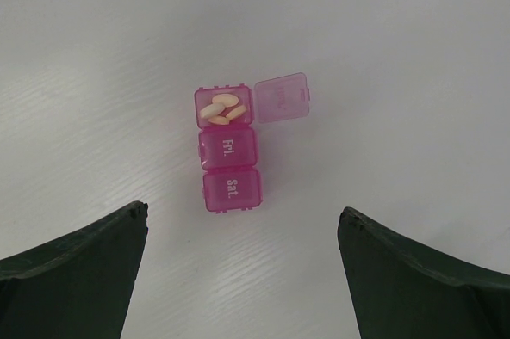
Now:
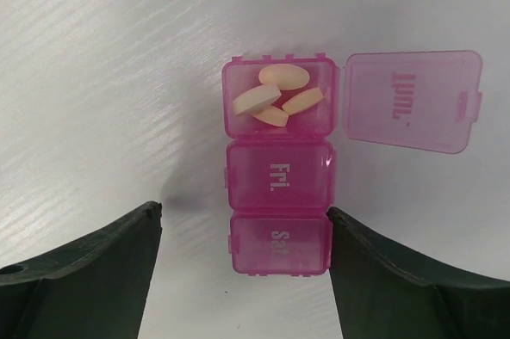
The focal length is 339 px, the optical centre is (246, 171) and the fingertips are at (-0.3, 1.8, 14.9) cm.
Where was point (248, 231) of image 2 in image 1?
[213, 183]
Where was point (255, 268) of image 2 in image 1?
[219, 207]
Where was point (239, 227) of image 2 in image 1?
[208, 181]
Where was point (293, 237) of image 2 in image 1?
[239, 183]
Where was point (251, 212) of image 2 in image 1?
[214, 170]
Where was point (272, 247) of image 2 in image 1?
[228, 190]
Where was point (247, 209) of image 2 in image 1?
[212, 169]
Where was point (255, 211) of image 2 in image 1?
[216, 169]
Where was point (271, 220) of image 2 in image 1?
[226, 174]
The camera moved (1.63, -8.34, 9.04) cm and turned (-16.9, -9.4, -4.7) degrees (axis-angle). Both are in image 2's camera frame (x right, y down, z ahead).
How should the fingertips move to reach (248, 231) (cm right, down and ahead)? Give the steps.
Match in image 1: (213, 183)
Lens distortion: small
With the camera's turn undone = (213, 183) rotated by (16.9, 9.4, 4.7) degrees = (272, 80)
Disparity in y = 80 - 231 = -151 px
Pixels from centre = 80 - 171 = -91 px
Depth = (focal length * move down - pixels from centre * move ahead) / disparity = (339 * (-8.34) - (-91) * 9.04) / (-151) = (-2827.26 - (-822.64)) / (-151) = -2004.62 / (-151) = 13.3 cm
Right of the camera = (x - centre x) * depth / focal length = (248 - 246) * 13.3 / 339 = 0.1 cm
Down from the camera = (y - centre y) * depth / focal length = (231 - 171) * 13.3 / 339 = 2.4 cm
From the fingertips = (right, down, depth) - fingertips = (0.1, 2.4, 13.3) - (-0.3, 1.8, 14.9) = (0.4, 0.6, -1.6) cm
Would closing now pinch that exact spot? yes
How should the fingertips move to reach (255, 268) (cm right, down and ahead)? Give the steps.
Match in image 1: (219, 207)
Lens distortion: small
With the camera's turn undone = (219, 207) rotated by (16.9, 9.4, 4.7) degrees = (276, 106)
Disparity in y = 106 - 268 = -162 px
Pixels from centre = 106 - 171 = -65 px
Depth = (focal length * move down - pixels from centre * move ahead) / disparity = (339 * (-8.34) - (-65) * 9.04) / (-162) = (-2827.26 - (-587.6)) / (-162) = -2239.66 / (-162) = 13.8 cm
Right of the camera = (x - centre x) * depth / focal length = (255 - 246) * 13.8 / 339 = 0.4 cm
Down from the camera = (y - centre y) * depth / focal length = (268 - 171) * 13.8 / 339 = 3.9 cm
From the fingertips = (right, down, depth) - fingertips = (0.4, 3.9, 13.8) - (-0.3, 1.8, 14.9) = (0.7, 2.1, -1.1) cm
Would closing now pinch that exact spot? yes
